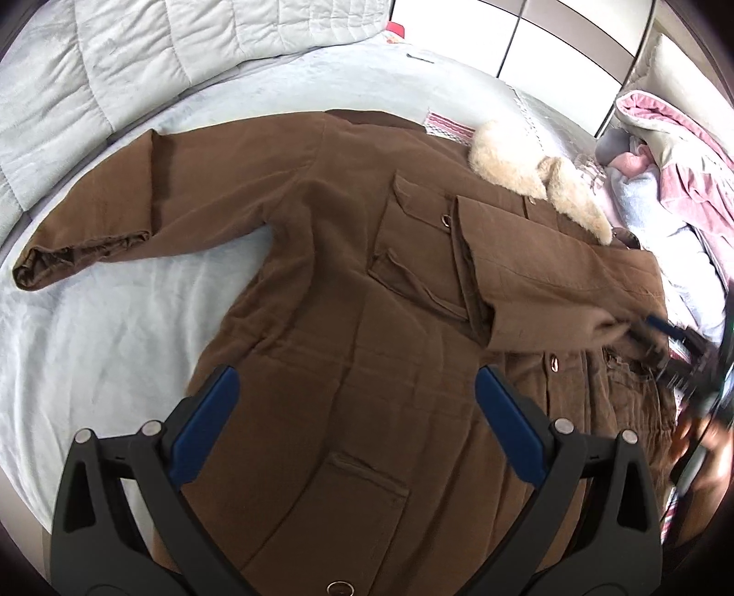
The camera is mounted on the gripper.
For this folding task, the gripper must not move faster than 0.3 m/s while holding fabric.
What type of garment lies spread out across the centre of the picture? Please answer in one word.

Coat

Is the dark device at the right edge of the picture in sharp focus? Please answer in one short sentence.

No, the device at the right edge appears blurred.

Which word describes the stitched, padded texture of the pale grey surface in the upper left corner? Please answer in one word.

Quilted

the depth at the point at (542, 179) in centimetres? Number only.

34

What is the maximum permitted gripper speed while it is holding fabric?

0.3 m/s

